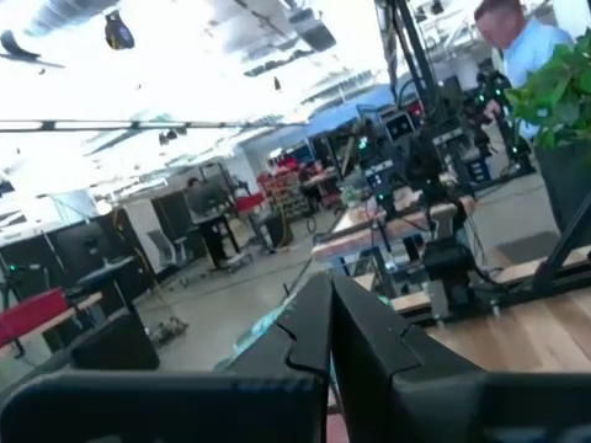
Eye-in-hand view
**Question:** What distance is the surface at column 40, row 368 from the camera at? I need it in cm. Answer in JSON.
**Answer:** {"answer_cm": 306.8}

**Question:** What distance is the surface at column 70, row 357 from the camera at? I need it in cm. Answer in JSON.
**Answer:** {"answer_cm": 322.9}

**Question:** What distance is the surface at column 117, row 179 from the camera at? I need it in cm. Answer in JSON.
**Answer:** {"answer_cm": 471.0}

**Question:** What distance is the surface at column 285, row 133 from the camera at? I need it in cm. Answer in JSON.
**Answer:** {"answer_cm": 494.6}

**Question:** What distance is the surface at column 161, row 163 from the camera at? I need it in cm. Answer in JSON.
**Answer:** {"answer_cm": 488.1}

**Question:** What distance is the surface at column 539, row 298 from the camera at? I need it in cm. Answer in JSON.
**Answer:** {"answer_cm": 74.7}

